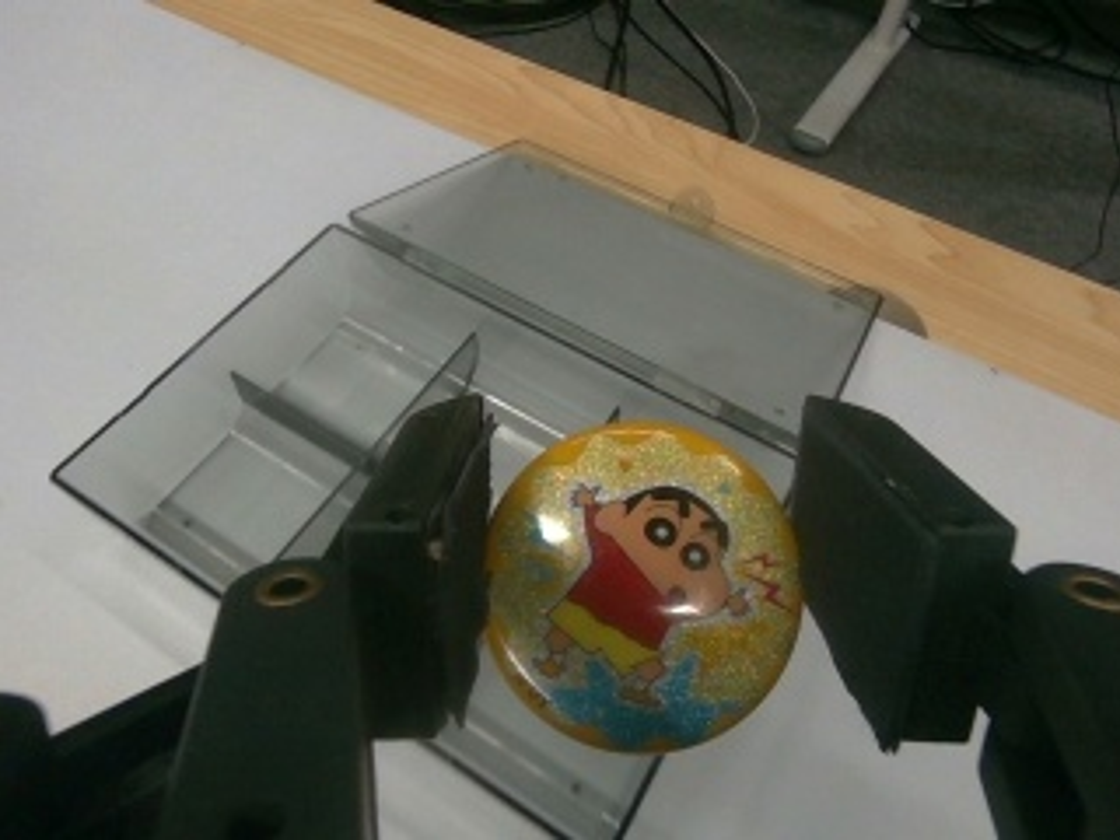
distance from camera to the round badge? 0.084 m
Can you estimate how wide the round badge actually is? 0.035 m
